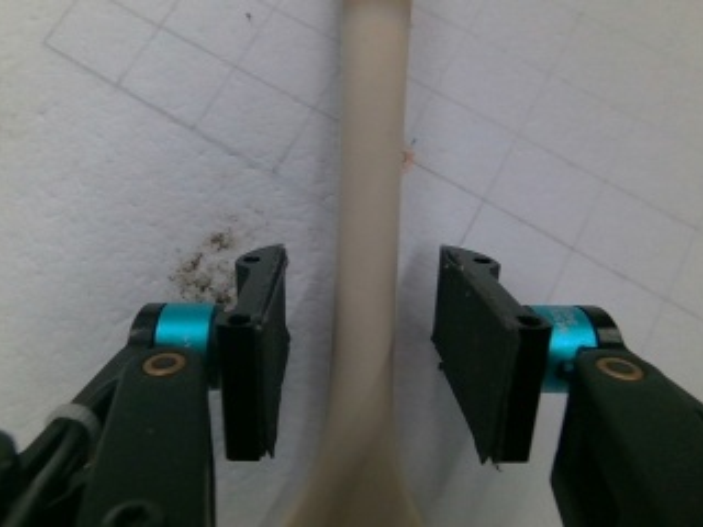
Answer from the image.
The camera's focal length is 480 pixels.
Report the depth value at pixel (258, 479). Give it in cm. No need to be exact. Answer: 10 cm
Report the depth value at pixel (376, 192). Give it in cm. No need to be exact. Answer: 11 cm
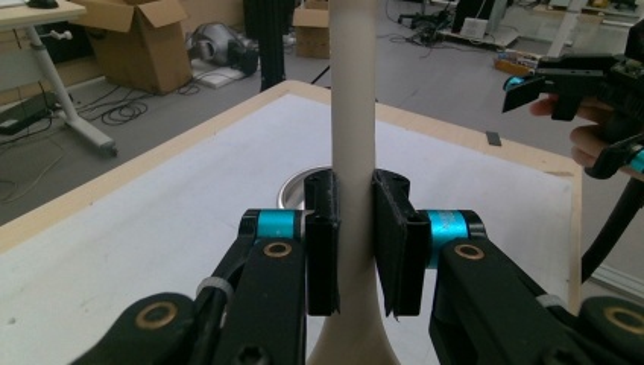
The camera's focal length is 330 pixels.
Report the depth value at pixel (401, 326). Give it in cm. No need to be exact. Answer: 29 cm
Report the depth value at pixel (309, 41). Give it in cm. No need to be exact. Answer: 271 cm
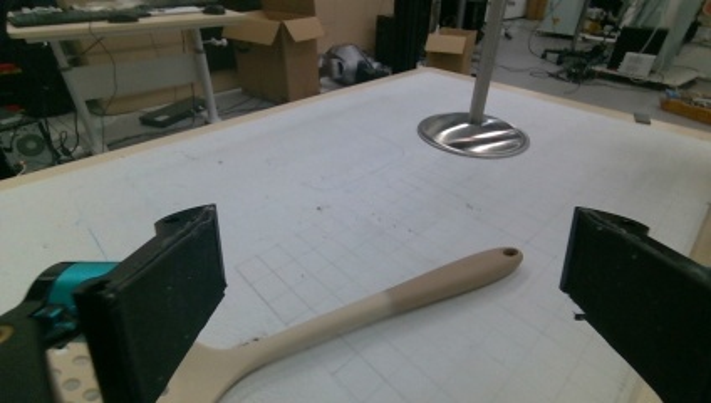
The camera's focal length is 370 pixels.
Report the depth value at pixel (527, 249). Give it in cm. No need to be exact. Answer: 30 cm
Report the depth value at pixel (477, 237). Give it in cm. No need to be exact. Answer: 32 cm
